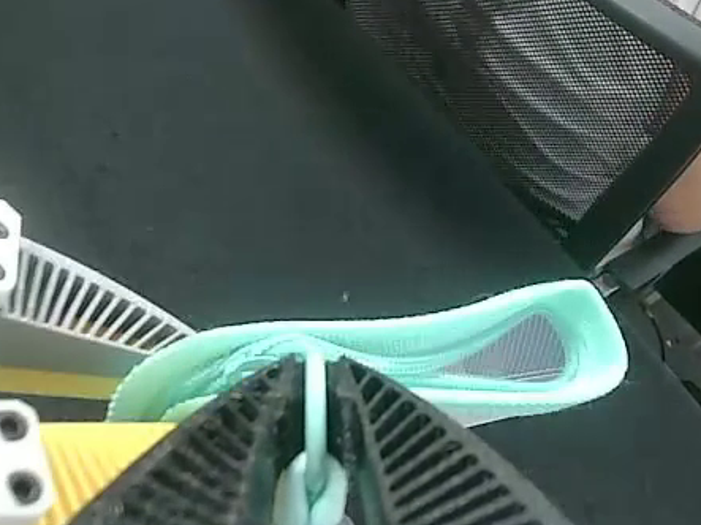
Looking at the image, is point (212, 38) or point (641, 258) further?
point (641, 258)

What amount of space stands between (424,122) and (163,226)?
8.01 inches

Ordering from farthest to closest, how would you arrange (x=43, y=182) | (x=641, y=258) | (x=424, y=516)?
(x=641, y=258)
(x=43, y=182)
(x=424, y=516)

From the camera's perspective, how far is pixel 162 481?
3.69 inches

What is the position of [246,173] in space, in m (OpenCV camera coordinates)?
(-0.061, -0.052, 0.420)

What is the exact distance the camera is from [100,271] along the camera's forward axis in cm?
35.6

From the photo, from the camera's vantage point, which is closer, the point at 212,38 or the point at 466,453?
the point at 466,453

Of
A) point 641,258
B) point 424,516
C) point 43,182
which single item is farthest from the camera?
point 641,258

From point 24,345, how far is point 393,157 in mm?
329

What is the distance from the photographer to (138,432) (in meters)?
0.141

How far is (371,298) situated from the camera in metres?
0.396

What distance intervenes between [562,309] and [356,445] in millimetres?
83

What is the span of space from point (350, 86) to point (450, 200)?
0.108 m

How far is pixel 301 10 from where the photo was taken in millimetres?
523

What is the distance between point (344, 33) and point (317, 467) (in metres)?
0.450

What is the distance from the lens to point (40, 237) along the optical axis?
14.05 inches

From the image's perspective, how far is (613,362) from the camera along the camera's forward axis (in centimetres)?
17.5

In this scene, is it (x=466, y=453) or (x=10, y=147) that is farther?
(x=10, y=147)

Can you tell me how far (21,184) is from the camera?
14.59 inches

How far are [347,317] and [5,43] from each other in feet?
0.817

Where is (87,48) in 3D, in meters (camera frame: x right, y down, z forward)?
(-0.155, -0.127, 0.437)

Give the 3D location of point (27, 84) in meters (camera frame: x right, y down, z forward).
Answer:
(-0.177, -0.098, 0.407)

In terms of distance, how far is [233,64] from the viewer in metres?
0.469
